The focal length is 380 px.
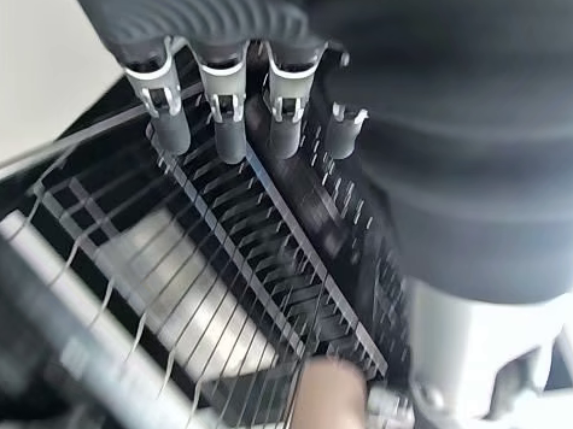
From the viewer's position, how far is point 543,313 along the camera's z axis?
118mm

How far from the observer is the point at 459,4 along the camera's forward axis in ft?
0.169

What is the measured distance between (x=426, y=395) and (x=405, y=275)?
3.90 inches

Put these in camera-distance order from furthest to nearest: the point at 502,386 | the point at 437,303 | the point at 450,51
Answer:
the point at 502,386 → the point at 437,303 → the point at 450,51

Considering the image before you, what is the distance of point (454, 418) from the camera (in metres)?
0.196

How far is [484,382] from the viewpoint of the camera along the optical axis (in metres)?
0.167

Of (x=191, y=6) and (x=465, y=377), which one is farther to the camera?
(x=465, y=377)

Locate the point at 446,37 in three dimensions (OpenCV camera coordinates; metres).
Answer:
(0.023, -0.026, 0.056)

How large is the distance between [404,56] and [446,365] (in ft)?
0.446

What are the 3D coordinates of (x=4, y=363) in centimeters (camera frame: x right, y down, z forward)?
(-17.0, 9.0, 22.0)

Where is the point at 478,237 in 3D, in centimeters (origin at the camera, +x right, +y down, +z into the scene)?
(4.9, 0.6, 9.6)

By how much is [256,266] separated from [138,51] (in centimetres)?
39.9

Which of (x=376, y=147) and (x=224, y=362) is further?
(x=224, y=362)

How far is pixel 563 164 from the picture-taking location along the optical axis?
0.069 metres

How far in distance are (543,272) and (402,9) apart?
80 millimetres

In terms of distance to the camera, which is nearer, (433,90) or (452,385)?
(433,90)

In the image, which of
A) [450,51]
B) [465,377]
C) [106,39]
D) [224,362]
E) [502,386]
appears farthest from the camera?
[224,362]

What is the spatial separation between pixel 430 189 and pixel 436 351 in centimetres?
9.1

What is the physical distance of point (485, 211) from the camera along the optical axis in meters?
0.083

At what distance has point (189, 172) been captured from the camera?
1.438 feet

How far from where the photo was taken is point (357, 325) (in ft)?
1.597

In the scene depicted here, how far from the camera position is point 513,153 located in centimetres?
7.0
